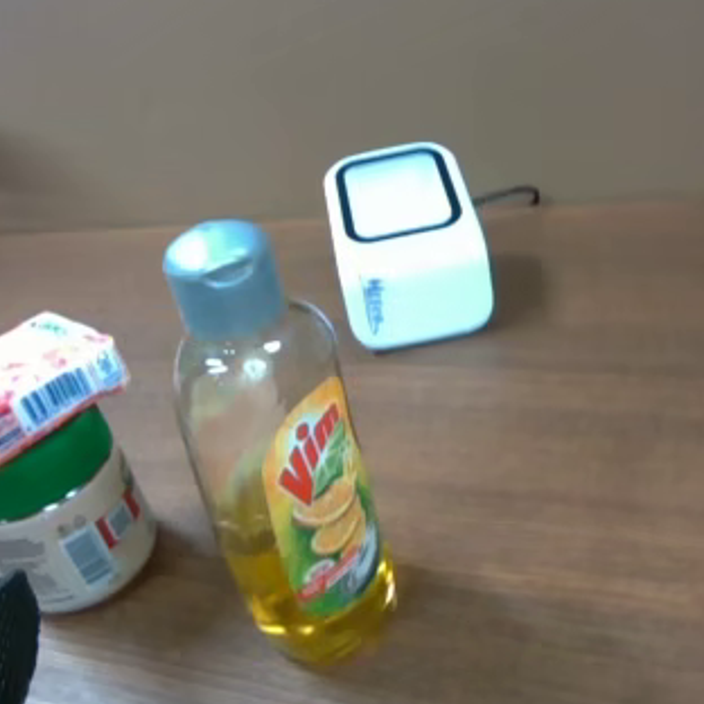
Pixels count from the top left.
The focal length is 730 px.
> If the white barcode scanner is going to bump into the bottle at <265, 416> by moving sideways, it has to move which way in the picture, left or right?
left
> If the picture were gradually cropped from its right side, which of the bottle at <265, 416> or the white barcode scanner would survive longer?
the bottle
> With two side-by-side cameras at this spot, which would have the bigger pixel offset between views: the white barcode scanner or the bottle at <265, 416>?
the bottle
